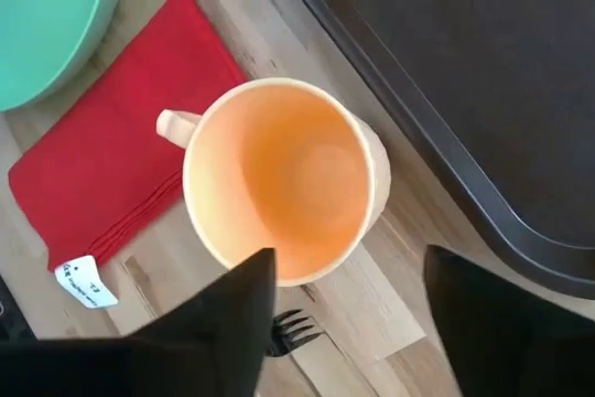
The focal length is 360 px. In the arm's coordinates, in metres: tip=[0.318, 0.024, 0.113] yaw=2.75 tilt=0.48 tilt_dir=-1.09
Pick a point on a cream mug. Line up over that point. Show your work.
Cream mug: pixel (288, 176)
Going straight down, the gripper lands at: (405, 217)
Offset right in the image: about -0.072 m
Offset up in the image: about 0.025 m
Image right, in the arm's axes = (cos(yaw), sin(yaw)) = (cos(2.75), sin(2.75)) = (-0.924, 0.382)
Image up, in the arm's axes = (-sin(yaw), cos(yaw)) = (-0.382, -0.924)
Move = offset right * image right + offset up * image up = -0.072 * (-0.924, 0.382) + 0.025 * (-0.382, -0.924) = (0.057, -0.051) m
Goal = tip + move = (0.318, 0.024) + (0.057, -0.051) = (0.375, -0.027) m
Length of the move = sqrt(0.057^2 + (-0.051)^2) = 0.076 m
Lined up to begin with (within 0.02 m)? 0.076 >= 0.02, so no
